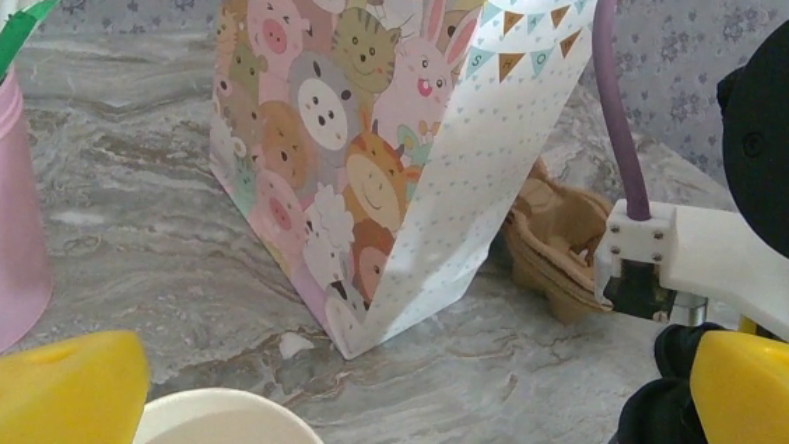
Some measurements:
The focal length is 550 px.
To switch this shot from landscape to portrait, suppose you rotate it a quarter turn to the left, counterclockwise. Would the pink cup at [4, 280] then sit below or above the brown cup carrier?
below
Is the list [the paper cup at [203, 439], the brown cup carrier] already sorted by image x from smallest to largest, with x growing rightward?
yes
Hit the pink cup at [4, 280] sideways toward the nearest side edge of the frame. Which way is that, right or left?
left
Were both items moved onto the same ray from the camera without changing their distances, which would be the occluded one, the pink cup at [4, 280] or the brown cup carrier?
the brown cup carrier
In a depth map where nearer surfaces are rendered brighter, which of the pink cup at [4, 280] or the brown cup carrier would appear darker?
the brown cup carrier
